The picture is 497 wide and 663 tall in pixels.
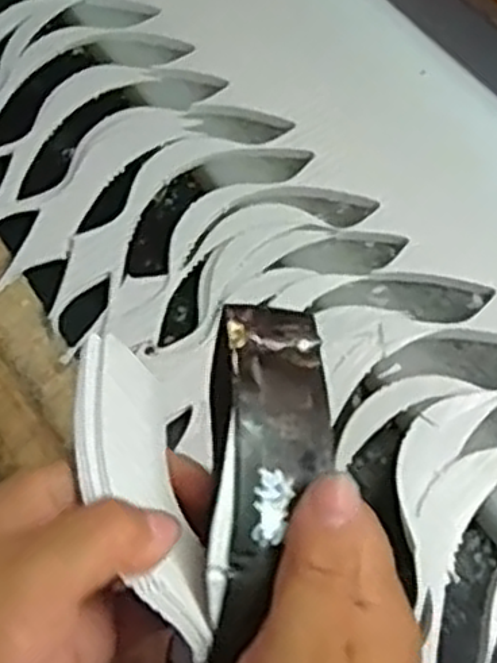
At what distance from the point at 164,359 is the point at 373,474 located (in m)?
0.14

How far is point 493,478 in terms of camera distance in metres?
0.49

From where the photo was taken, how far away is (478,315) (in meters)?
0.53

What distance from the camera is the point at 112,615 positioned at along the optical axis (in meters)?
0.36

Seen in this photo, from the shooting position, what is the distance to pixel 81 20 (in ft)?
2.01

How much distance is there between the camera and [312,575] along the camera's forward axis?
296 mm

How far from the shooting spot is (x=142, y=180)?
1.844ft

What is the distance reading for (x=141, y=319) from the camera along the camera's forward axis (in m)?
0.53

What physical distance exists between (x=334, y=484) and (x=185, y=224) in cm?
28.0

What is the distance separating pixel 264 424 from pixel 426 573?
19.0 cm

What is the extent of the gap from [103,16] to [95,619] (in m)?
0.43

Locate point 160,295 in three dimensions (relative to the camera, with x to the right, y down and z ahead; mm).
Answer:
(-54, -24, 537)

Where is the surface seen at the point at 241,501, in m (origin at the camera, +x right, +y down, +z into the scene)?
(-0.003, 0.054, 0.308)

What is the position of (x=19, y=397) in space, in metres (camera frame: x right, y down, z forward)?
(-0.123, 0.033, 0.484)

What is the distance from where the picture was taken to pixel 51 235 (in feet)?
1.80

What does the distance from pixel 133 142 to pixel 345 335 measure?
0.628ft

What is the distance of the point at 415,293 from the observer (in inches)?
21.38

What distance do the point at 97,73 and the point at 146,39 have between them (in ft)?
0.15
